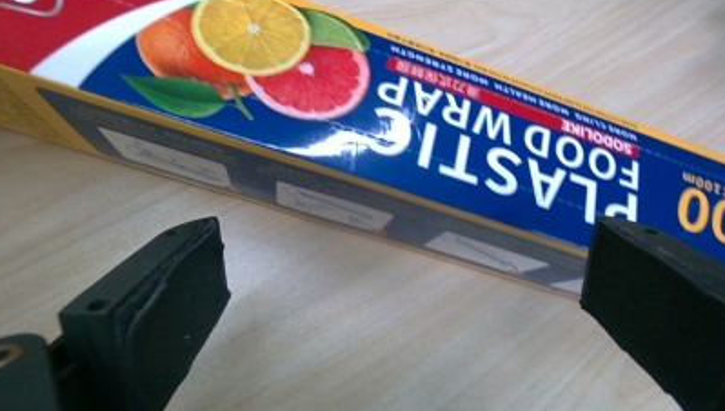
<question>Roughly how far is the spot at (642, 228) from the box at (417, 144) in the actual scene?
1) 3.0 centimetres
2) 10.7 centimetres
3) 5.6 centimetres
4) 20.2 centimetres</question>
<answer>3</answer>
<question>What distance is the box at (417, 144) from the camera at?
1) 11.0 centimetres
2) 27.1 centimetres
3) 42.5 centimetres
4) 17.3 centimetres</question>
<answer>1</answer>
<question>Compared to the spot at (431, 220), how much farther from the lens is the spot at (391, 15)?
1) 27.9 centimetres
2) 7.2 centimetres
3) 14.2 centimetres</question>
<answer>2</answer>
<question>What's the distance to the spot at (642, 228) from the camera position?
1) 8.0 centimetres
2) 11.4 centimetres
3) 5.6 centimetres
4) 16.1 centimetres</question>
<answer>1</answer>
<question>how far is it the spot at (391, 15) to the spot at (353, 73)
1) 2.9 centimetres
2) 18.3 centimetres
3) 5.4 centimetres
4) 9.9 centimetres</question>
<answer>4</answer>
